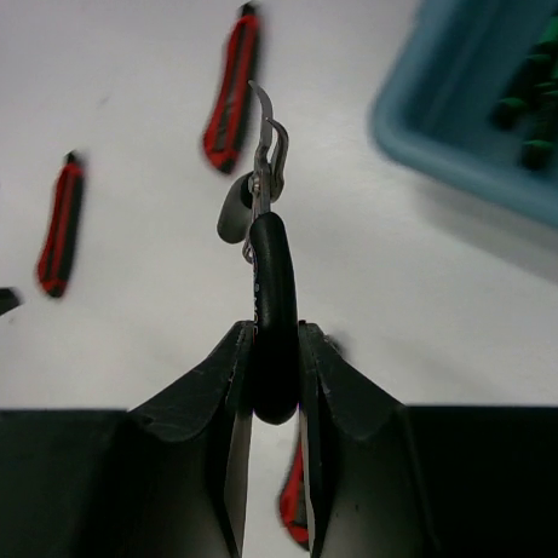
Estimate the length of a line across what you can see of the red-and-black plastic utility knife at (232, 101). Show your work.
Real size ~ 15.0 cm
Opposite edges: (216, 167), (256, 10)
Apparent size = sqrt((256 - 216)**2 + (167 - 10)**2) = 162 px
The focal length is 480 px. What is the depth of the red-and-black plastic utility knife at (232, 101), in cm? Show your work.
Depth = focal length * real size / apparent size = 480 * 15.0 / 162 = 44.4 cm
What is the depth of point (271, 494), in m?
0.384
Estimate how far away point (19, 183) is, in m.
0.569
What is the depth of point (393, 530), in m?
0.038
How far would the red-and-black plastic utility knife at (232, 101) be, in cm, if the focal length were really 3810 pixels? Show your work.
Depth = focal length * real size / apparent size = 3810 * 15.0 / 162 = 352.8 cm
